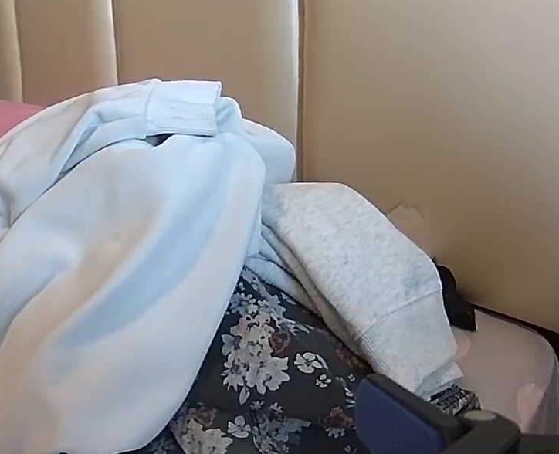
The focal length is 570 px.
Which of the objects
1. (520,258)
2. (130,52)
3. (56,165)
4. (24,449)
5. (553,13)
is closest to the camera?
(24,449)

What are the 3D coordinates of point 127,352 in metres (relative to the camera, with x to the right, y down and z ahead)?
(-0.100, 0.085, 0.373)

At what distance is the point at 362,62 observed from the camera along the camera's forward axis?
0.80 m

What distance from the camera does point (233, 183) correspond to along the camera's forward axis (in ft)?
1.46

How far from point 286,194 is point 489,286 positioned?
406mm

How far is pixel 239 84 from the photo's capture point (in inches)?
37.68

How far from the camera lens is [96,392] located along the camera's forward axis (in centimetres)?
35.6

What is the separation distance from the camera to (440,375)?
454 millimetres

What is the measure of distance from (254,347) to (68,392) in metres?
0.13

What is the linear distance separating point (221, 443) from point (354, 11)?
62.7cm

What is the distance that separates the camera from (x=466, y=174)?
741 mm

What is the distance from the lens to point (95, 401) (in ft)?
1.16

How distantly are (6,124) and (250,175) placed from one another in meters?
0.81

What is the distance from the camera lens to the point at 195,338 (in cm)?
39.1

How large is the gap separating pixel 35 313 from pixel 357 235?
26.7cm

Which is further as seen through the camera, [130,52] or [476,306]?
[130,52]

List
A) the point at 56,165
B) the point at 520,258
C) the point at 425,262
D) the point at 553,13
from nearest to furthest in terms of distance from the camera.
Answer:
1. the point at 56,165
2. the point at 425,262
3. the point at 553,13
4. the point at 520,258

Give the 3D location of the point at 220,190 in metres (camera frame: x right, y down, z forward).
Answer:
(-0.044, -0.028, 0.436)

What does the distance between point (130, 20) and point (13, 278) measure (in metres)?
0.81

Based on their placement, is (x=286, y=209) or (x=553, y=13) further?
(x=553, y=13)

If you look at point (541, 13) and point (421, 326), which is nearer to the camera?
point (421, 326)

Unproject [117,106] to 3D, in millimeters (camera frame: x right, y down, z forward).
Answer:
(-125, -95, 437)

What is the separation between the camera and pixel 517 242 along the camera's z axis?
71.7 cm
